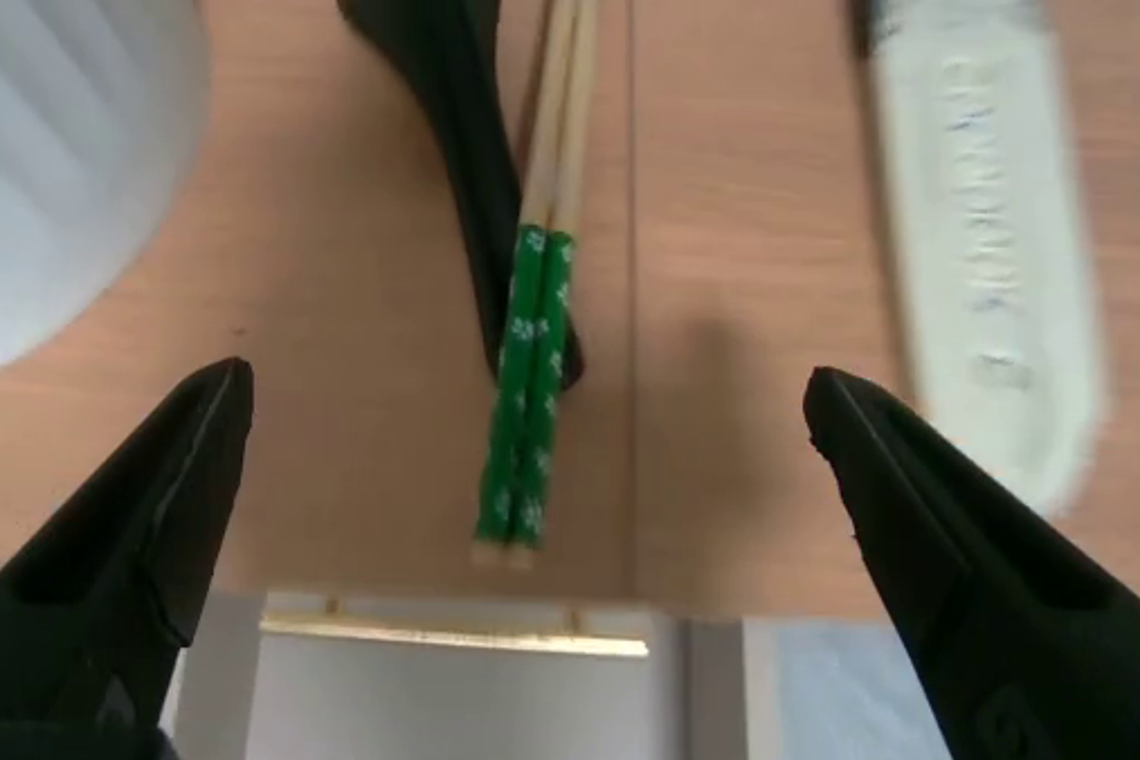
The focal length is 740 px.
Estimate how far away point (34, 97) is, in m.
0.141
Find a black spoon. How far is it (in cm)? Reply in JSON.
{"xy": [457, 136], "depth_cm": 18.2}
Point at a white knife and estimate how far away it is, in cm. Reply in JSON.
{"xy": [988, 225], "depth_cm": 18.1}
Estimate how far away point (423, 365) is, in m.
0.182
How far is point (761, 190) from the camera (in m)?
0.198
